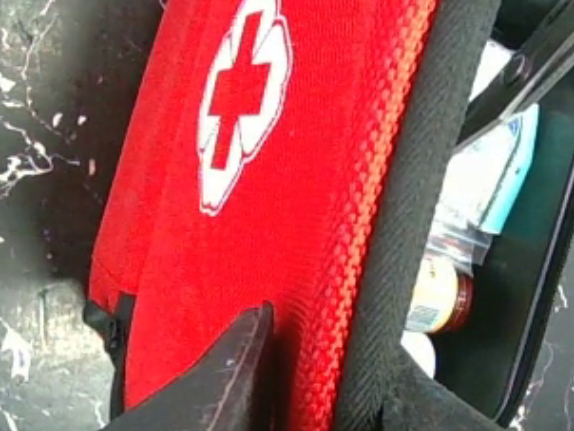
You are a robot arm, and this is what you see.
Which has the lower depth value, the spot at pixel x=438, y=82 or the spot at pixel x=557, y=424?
spot at pixel x=438, y=82

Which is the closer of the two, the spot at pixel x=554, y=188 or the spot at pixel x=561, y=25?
spot at pixel x=561, y=25

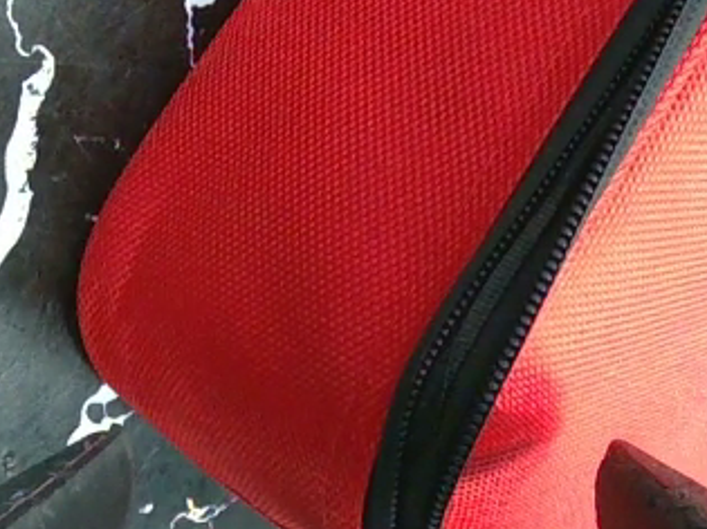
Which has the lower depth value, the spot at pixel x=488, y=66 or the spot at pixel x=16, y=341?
spot at pixel x=488, y=66

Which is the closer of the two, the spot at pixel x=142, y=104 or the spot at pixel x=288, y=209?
spot at pixel x=288, y=209

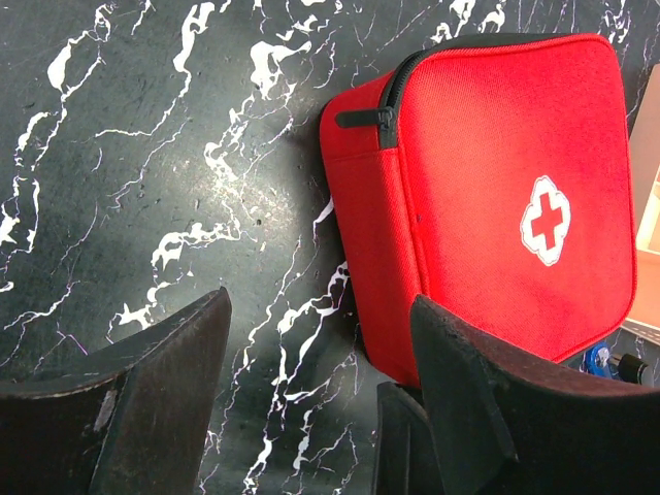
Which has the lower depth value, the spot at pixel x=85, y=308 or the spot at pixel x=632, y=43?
spot at pixel x=85, y=308

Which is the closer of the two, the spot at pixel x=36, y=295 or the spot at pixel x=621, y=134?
spot at pixel x=36, y=295

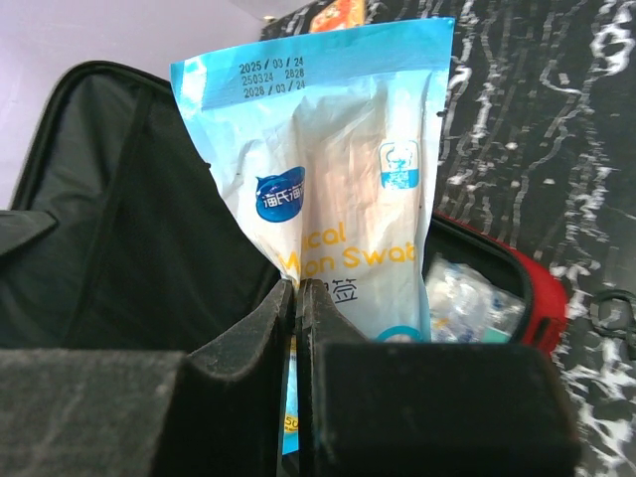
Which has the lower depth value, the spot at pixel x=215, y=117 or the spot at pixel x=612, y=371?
spot at pixel x=215, y=117

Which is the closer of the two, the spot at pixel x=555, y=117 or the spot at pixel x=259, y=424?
spot at pixel x=259, y=424

